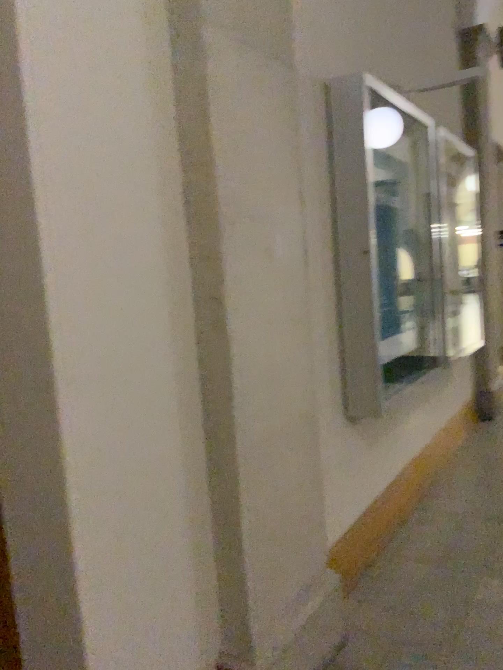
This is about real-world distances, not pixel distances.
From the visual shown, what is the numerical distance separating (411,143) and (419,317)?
1029 mm

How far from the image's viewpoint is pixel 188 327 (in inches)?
62.9

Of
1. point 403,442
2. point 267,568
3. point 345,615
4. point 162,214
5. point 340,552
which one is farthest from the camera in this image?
point 403,442

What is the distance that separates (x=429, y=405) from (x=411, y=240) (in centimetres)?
146

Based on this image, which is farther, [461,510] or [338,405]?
[461,510]

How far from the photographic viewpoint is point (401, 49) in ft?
11.6

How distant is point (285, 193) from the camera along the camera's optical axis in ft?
6.35

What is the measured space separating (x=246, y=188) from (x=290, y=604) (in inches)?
54.3

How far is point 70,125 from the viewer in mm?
1270

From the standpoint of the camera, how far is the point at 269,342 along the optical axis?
6.05ft

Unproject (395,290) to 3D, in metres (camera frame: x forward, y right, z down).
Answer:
(3.18, 0.82, -0.21)

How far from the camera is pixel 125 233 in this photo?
1.42 metres

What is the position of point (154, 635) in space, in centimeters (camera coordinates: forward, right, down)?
(148, -25, 81)

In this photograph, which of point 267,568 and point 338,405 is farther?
point 338,405

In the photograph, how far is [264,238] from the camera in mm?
1812

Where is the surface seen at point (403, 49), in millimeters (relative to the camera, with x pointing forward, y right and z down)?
(3594, 981, -1782)

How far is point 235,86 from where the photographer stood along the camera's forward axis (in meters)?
1.67

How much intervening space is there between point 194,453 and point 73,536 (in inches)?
17.9

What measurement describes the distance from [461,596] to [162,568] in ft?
4.72

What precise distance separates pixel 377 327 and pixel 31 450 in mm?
2119

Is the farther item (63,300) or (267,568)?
(267,568)

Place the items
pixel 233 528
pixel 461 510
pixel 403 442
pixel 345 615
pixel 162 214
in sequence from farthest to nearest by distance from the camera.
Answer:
pixel 403 442, pixel 461 510, pixel 345 615, pixel 233 528, pixel 162 214

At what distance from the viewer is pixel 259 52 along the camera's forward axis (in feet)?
5.98
